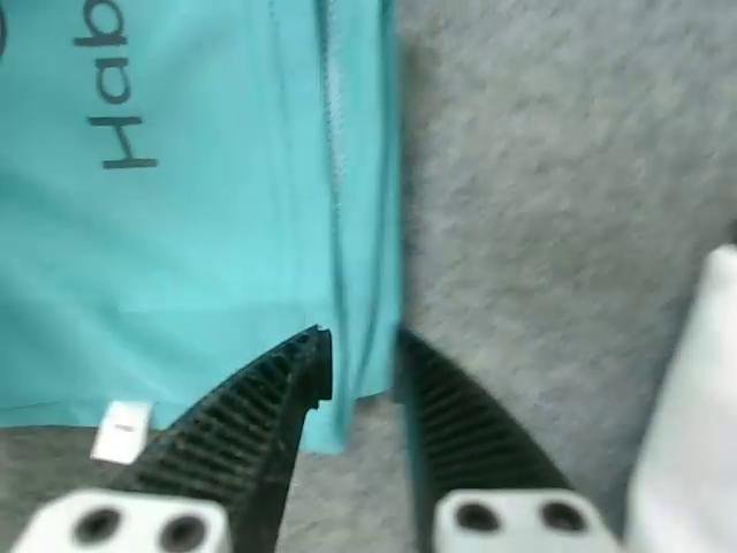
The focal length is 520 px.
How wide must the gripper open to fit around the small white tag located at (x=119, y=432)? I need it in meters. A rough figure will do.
0.02 m.
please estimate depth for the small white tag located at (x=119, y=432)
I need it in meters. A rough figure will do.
0.19 m.
